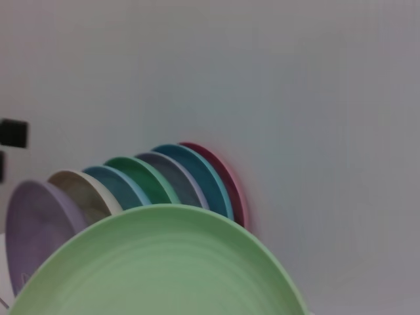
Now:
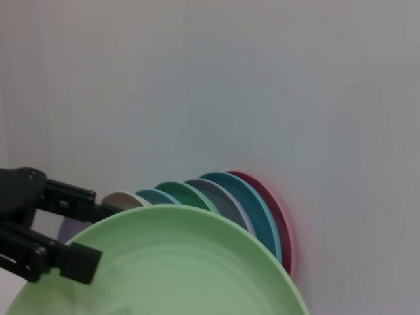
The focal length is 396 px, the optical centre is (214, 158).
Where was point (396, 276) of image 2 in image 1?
[340, 235]
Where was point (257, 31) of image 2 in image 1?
out of view
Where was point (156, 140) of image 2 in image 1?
[106, 115]
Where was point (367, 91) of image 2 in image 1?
[308, 59]
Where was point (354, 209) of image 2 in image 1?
[301, 175]
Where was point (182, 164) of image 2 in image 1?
[135, 139]
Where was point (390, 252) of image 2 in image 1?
[334, 214]
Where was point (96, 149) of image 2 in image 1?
[45, 128]
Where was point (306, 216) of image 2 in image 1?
[257, 184]
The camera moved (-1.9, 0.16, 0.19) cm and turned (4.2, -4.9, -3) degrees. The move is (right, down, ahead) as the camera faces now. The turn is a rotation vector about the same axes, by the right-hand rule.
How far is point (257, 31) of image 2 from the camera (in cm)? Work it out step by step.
In image 1: out of view, so can't triangulate
Depth ≈ 49.5 cm
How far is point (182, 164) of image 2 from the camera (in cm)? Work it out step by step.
In image 1: (135, 139)
Lens distortion: small
Without the rotation = (135, 139) rotated by (-4.2, 4.9, 3) degrees = (170, 165)
Disparity in x = 170 - 182 = -12 px
Pixels from centre = 170 - 214 = -44 px
Depth = (focal length × move right - pixels from centre × move ahead) / disparity = (396 × (-1.9) - (-44) × 0.19) / (-12) = (-752.4 - (-8.36)) / (-12) = -744.04 / (-12) = 62.0 cm
